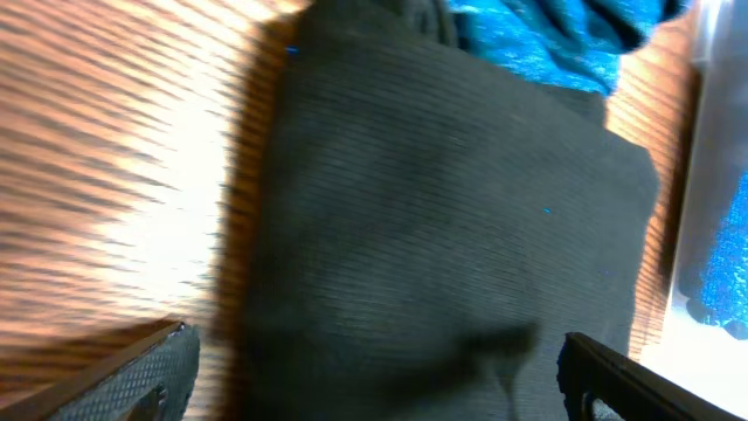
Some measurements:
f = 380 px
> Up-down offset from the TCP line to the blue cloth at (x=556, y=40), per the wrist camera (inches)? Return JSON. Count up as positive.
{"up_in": 2.7}
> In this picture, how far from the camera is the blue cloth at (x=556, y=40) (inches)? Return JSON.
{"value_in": 4.8}
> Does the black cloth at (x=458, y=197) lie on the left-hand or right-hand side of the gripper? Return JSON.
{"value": "right"}
